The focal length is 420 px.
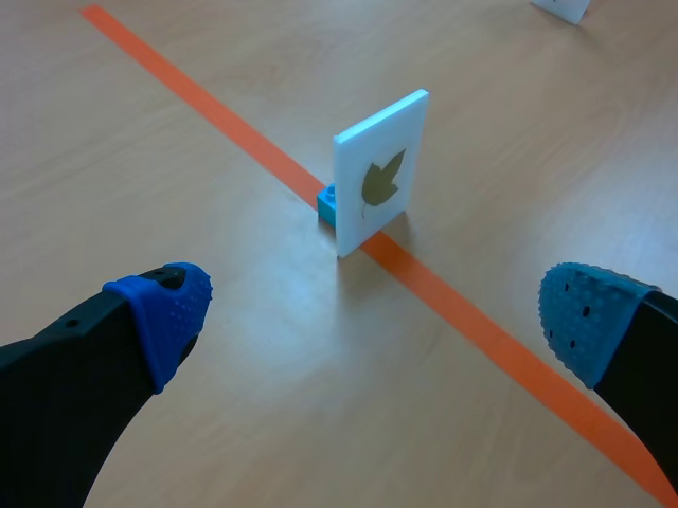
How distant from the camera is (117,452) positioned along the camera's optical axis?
0.199 metres

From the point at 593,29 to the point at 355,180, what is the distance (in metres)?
0.329

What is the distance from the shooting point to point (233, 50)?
0.344m

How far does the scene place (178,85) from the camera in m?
0.323

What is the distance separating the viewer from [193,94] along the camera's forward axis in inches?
12.54

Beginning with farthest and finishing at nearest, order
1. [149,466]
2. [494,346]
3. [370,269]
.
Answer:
[370,269] > [494,346] > [149,466]

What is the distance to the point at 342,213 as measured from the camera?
0.223 meters

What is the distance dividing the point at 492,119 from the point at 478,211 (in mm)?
88

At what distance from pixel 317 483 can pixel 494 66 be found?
33.6 cm

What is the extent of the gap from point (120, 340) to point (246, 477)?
0.144m

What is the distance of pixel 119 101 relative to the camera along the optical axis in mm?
313

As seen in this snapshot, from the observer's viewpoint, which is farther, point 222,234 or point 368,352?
point 222,234

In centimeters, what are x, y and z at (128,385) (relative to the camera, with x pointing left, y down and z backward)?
(4.4, 2.5, -8.5)

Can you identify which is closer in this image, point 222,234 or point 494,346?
point 494,346

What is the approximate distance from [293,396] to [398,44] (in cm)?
29.9

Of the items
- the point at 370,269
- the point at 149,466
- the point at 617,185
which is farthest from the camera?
the point at 617,185

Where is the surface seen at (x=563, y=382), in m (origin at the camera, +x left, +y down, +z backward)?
(-0.118, 0.065, -0.222)

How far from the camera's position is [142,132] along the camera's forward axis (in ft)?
0.978

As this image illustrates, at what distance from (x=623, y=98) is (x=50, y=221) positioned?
43.0cm

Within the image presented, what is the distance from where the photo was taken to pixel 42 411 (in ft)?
0.212

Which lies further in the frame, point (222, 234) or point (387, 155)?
point (222, 234)

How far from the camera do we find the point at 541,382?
8.73 inches

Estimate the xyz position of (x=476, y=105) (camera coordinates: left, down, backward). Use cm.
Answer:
(-10.3, -12.2, -32.1)
